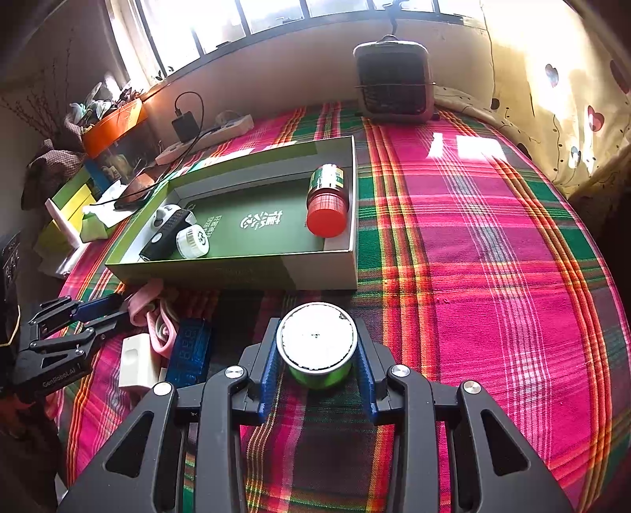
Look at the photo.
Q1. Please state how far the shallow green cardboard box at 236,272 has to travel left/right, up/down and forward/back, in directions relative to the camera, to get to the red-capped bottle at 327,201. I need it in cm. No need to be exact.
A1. right by 6 centimeters, then up by 5 centimeters, then forward by 1 centimeter

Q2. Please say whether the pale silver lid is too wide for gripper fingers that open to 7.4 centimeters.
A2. no

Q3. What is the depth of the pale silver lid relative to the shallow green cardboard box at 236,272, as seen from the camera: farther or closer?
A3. closer

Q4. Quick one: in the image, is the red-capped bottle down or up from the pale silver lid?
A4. up

